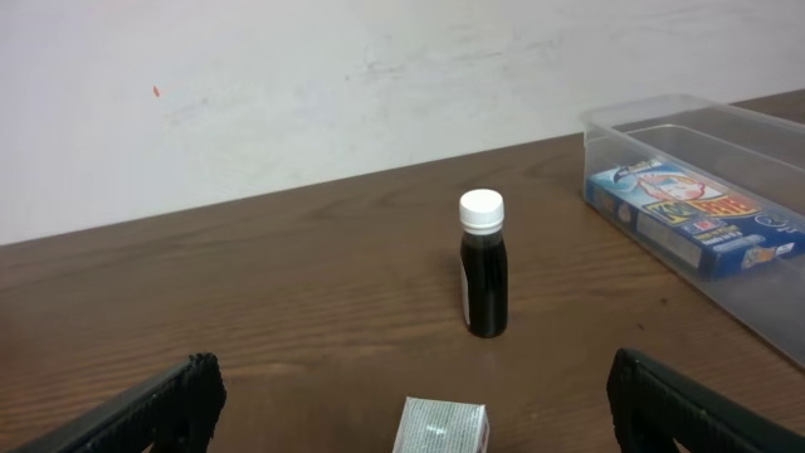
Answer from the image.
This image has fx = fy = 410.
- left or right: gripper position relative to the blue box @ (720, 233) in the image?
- Left.
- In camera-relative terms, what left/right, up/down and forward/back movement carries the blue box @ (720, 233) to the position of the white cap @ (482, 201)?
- 18.4 centimetres left, 2.2 centimetres up, 2.7 centimetres back.
